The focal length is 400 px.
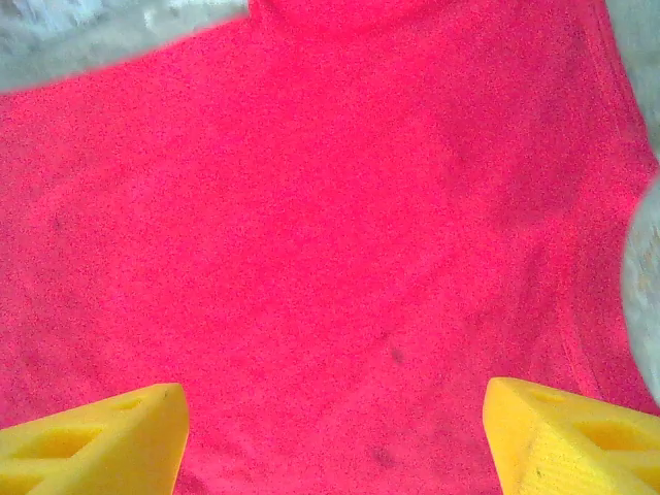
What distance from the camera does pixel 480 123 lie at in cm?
24.1

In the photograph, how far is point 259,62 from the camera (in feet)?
1.047

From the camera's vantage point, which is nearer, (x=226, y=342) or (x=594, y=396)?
(x=594, y=396)

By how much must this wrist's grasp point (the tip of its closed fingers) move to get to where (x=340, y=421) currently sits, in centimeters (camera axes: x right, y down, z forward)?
(0.5, 7.2, 15.7)

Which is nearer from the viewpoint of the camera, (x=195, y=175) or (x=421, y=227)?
(x=421, y=227)

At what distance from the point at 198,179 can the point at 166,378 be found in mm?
158

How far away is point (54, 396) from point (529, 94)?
17.44 inches

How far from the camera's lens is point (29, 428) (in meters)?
0.071

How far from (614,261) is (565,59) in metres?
0.117

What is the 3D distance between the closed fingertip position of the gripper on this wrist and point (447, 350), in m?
0.155

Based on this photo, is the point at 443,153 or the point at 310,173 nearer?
the point at 443,153

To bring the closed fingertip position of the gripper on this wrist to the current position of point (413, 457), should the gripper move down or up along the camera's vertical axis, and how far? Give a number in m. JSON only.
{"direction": "down", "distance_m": 0.085}

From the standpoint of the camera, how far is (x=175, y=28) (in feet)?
1.202

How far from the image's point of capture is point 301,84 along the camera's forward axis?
299 mm

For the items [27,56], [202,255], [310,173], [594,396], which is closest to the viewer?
[594,396]

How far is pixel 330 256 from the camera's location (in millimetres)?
270

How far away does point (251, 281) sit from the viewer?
29.2 centimetres

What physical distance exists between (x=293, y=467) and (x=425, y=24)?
30.0 centimetres

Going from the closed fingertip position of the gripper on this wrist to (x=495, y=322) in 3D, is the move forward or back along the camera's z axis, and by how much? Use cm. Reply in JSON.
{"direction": "forward", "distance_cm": 13.1}

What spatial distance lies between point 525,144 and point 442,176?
0.160 feet

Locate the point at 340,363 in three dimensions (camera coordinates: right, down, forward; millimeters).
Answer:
(6, 73, 256)

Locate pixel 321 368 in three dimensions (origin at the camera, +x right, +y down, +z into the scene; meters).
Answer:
(-0.007, 0.078, 0.260)

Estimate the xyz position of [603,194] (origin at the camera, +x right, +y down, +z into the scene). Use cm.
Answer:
(14.4, -2.8, 21.0)

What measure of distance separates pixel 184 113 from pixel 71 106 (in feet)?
0.522

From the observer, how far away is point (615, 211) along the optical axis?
20.8 centimetres

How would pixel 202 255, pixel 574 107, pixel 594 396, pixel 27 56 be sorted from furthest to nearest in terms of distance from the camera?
pixel 27 56, pixel 202 255, pixel 574 107, pixel 594 396

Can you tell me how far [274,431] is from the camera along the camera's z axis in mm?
266
